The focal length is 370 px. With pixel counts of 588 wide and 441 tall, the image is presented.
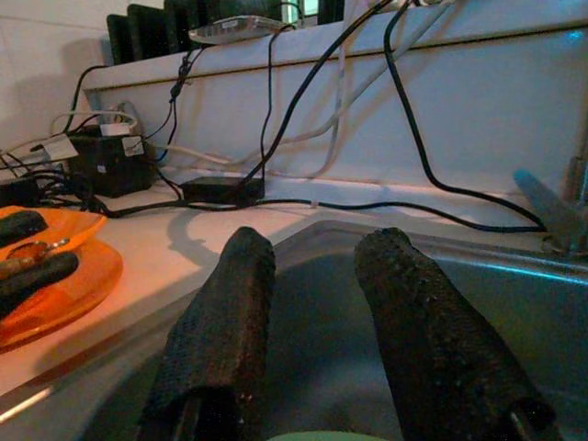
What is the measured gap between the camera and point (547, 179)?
0.356m

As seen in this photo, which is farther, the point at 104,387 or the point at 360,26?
the point at 360,26

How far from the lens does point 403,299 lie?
0.245ft

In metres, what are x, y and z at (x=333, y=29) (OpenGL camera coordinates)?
(0.048, 0.217, -0.421)

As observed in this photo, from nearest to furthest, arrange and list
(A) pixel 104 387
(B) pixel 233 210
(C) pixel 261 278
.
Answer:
(C) pixel 261 278 < (A) pixel 104 387 < (B) pixel 233 210

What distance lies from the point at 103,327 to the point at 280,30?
0.398 m

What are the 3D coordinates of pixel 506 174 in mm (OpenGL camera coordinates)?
(219, 46, -374)

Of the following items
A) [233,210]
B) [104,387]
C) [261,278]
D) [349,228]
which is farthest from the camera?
[233,210]

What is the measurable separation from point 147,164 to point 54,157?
5.87 inches

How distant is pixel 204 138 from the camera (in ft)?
2.022

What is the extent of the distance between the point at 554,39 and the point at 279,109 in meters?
0.310

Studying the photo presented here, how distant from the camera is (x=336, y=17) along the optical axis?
476mm

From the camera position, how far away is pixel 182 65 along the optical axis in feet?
1.798

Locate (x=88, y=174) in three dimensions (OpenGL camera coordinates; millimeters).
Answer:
(-361, 79, -651)

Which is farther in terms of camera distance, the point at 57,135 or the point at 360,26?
the point at 57,135

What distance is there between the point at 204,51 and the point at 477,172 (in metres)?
0.414

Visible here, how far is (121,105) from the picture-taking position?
29.38 inches

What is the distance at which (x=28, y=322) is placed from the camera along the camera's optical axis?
26.8 cm

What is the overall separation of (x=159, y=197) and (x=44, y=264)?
0.399 meters

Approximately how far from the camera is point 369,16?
39.1 cm

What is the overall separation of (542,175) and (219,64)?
43.6 cm

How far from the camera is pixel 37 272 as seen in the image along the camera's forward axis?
231 mm

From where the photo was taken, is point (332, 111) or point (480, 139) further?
point (332, 111)
